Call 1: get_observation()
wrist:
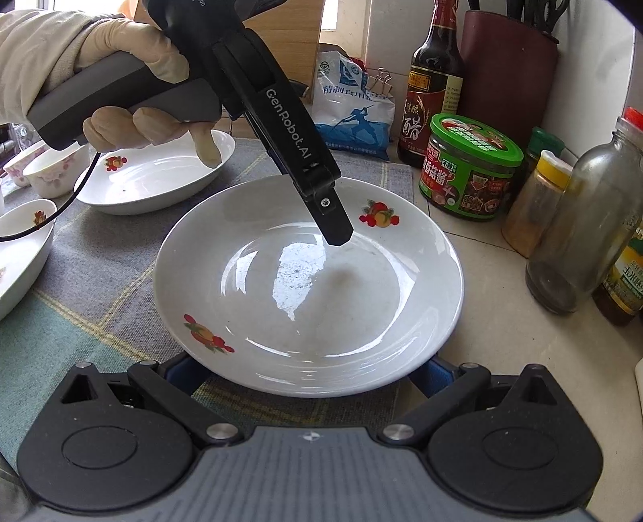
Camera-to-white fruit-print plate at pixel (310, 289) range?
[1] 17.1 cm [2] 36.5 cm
1
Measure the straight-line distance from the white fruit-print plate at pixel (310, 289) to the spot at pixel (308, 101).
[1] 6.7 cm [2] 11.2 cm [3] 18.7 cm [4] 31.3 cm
4
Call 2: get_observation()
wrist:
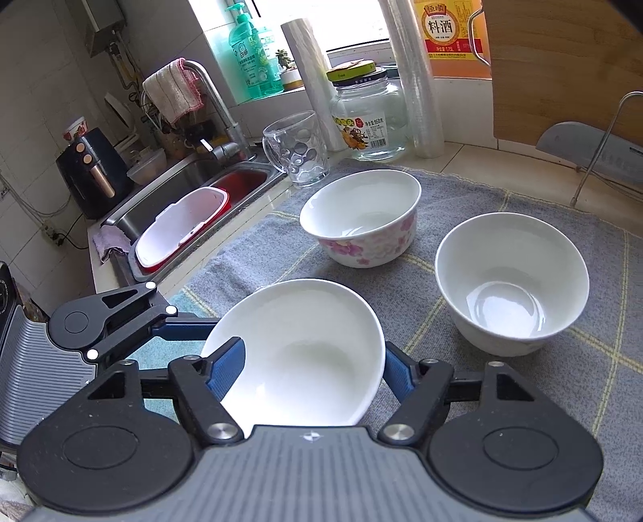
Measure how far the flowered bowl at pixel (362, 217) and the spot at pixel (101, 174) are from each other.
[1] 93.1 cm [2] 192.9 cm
1
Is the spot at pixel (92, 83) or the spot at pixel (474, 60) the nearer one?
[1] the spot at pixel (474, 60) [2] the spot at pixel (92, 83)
1
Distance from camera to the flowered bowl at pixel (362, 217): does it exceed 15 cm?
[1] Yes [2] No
1
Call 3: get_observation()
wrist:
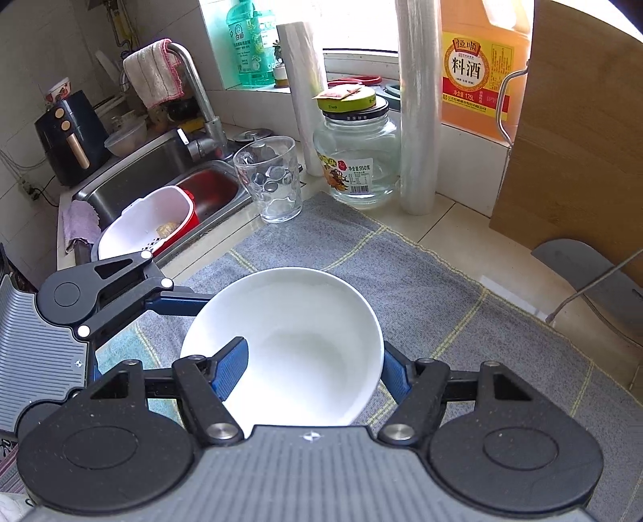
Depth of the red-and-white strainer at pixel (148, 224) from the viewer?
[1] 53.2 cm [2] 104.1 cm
1
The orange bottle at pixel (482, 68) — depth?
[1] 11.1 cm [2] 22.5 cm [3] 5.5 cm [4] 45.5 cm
2
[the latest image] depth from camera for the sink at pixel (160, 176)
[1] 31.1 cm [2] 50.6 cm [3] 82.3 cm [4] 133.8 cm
3
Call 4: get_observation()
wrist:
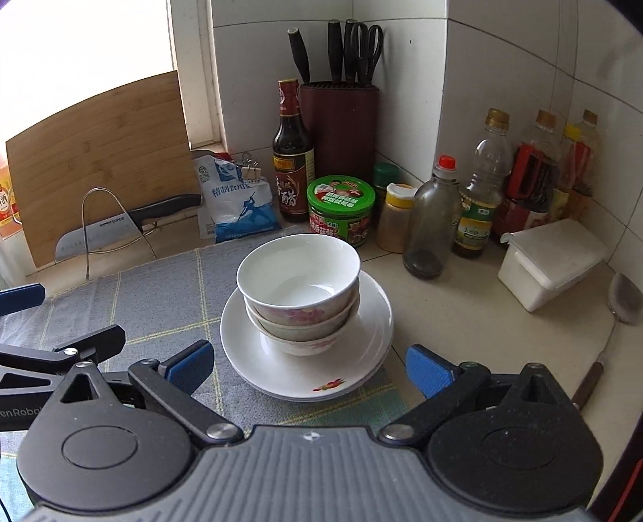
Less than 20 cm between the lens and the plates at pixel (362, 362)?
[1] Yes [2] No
2
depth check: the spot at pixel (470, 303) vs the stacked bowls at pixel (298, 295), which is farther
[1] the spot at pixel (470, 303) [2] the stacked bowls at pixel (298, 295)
1
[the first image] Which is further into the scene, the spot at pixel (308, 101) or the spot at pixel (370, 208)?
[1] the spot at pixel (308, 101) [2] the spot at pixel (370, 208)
1
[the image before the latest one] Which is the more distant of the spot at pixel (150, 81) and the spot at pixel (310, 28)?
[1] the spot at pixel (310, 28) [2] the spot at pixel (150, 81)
2
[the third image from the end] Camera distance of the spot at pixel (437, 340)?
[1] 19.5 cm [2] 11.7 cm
1
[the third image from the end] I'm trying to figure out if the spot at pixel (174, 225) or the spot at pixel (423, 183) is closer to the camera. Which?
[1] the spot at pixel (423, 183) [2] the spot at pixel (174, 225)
1
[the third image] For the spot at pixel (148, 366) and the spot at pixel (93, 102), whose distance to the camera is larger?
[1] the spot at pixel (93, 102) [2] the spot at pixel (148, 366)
1
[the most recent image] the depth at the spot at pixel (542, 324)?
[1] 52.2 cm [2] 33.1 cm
2
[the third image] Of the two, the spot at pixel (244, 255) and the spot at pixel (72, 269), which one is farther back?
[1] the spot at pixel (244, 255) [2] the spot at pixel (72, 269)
1
